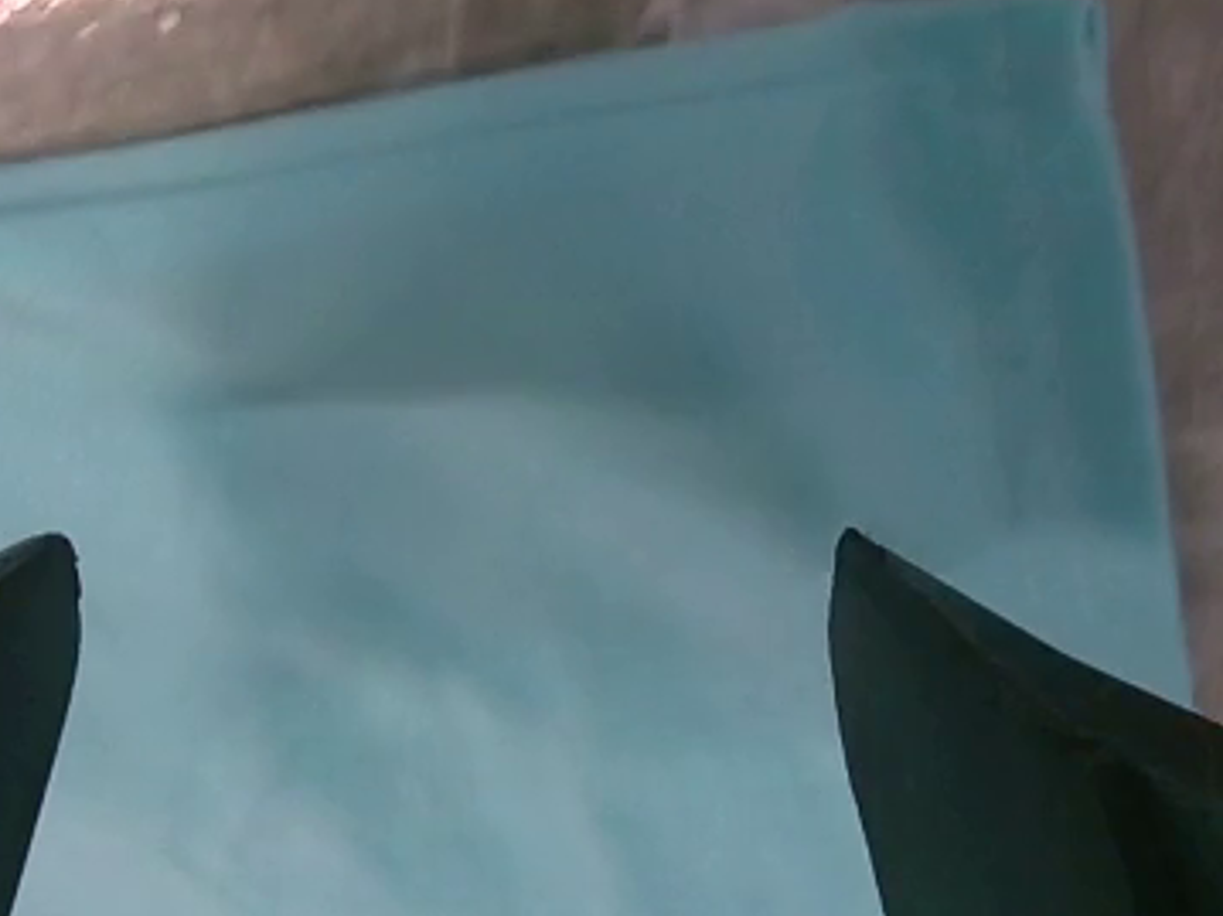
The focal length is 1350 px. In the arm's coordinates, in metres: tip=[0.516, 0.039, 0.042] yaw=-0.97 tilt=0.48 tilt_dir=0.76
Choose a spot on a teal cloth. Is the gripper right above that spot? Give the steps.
Teal cloth: pixel (454, 423)
Going straight down, the gripper lands at: (468, 470)
Gap right in the image ≈ -0.002 m
Gap up in the image ≈ 0.006 m
Image right, in the arm's axes = (cos(yaw), sin(yaw)) = (cos(-0.97), sin(-0.97)) = (0.565, -0.825)
Image up, in the arm's axes = (-sin(yaw), cos(yaw)) = (0.825, 0.565)
Move = gap right × image right + gap up × image up = -0.002 × (0.565, -0.825) + 0.006 × (0.825, 0.565) = (0.004, 0.005) m
Target = tip + move = (0.516, 0.039) + (0.004, 0.005) = (0.520, 0.044) m
Length of the move = √(0.004² + 0.005²) = 0.006 m
Lined up (within 0.02 m)? 0.006 < 0.02, so yes
